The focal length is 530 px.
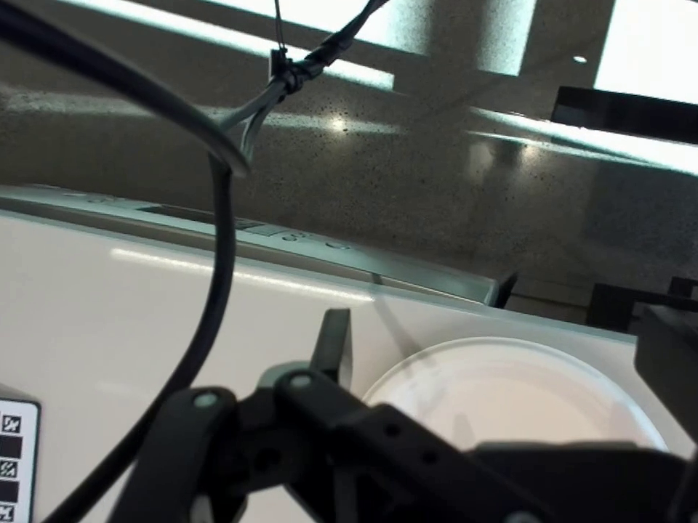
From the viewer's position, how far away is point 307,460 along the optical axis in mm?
117

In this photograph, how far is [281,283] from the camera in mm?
408

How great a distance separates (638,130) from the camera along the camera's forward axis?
0.990 metres

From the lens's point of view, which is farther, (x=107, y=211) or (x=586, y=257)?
(x=586, y=257)

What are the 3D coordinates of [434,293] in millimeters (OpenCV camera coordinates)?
(62, 24, 384)

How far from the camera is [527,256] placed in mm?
1144

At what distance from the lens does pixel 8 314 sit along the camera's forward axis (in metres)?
0.505

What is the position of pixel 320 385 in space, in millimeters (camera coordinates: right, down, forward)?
(-6, 27, 116)

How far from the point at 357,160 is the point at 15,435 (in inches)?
36.34

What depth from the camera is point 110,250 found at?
1.517 feet

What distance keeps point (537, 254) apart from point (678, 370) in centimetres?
105.9

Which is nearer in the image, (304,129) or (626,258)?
(626,258)

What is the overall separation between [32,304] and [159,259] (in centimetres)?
13.9

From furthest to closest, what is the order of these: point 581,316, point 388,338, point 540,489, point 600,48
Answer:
point 600,48
point 581,316
point 388,338
point 540,489

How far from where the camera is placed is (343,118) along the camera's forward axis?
50.19 inches

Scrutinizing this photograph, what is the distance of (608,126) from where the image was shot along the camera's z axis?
1.011 m

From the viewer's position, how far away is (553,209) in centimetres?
111.8

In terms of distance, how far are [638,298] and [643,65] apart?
82.4 centimetres

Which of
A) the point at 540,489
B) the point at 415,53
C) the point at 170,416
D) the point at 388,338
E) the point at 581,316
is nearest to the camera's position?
the point at 540,489

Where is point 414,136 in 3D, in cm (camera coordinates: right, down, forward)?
(15.2, -28.8, 121.7)

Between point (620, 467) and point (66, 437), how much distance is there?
507 mm

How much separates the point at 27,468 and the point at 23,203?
239 millimetres

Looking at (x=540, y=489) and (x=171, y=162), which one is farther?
(x=171, y=162)
